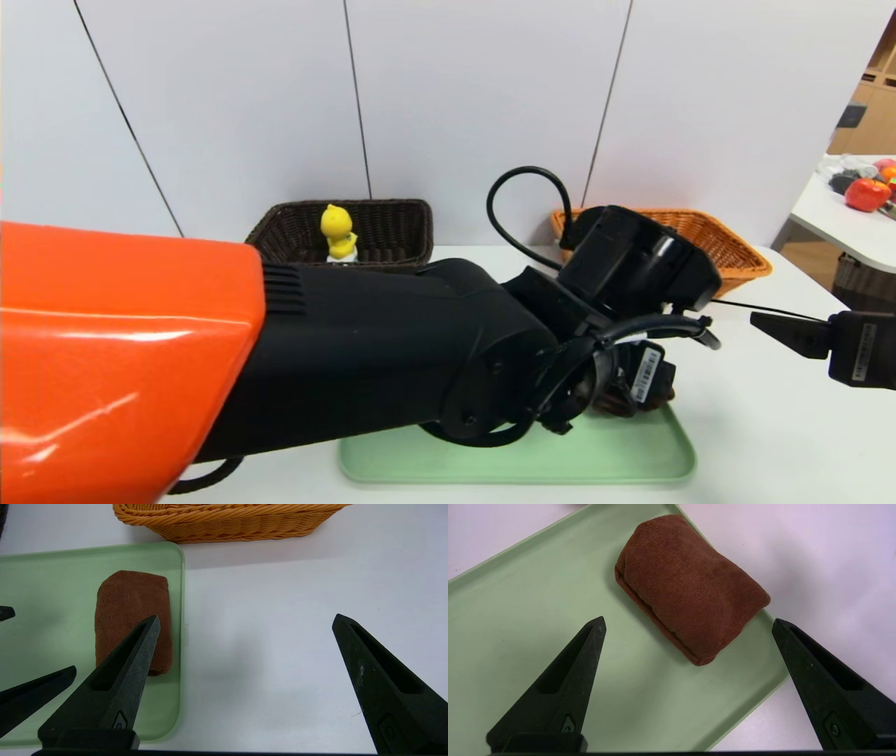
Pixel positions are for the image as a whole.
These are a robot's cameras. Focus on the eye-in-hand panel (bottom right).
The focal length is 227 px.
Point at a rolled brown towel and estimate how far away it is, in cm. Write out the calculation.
Position in the image: (690, 584)
Edge pixels: (634, 532), (737, 635)
Span in the image = √((737 − 634)² + (635 − 532)²) = 146 px
Physical span ≈ 12.0 cm
Distance = focal length × physical span / span in the image = 227 × 12.0 / 146 = 18.7 cm
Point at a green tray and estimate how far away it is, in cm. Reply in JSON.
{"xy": [511, 609], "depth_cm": 22.0}
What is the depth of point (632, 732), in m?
0.21
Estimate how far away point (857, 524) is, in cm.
28.1
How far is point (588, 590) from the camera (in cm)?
23.1
